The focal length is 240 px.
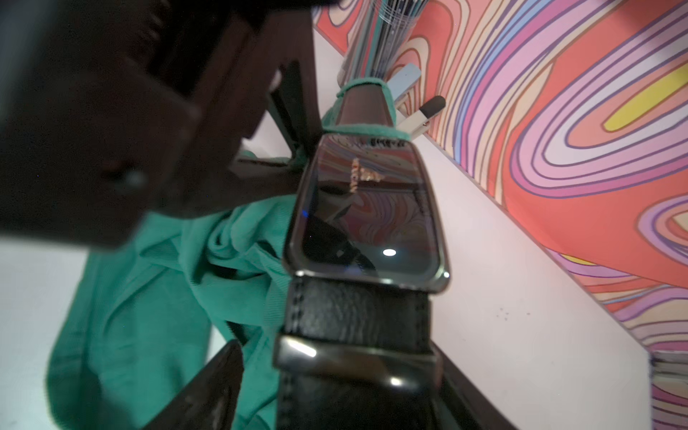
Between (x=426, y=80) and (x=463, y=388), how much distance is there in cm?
53.1

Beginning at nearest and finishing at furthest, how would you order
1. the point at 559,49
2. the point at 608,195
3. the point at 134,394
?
the point at 134,394 → the point at 559,49 → the point at 608,195

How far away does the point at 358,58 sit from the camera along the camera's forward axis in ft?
1.365

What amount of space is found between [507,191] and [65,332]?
692 mm

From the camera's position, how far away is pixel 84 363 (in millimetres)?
218

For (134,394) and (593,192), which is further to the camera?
(593,192)

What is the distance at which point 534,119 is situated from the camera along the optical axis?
0.413m

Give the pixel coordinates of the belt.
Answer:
[358,316]

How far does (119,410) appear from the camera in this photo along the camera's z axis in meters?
0.213

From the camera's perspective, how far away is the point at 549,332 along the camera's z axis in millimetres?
414

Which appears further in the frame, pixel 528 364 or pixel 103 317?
pixel 528 364

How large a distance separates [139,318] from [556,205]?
0.672 metres

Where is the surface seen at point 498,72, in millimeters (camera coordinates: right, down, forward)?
(283, -224, 408)

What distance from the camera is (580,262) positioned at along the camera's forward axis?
1.606 feet

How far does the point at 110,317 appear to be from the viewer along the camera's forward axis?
0.775ft

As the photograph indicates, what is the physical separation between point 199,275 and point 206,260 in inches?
0.55

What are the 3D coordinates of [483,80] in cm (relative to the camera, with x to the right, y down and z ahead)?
(26.8, -22.2, 42.6)

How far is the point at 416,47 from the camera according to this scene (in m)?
0.458
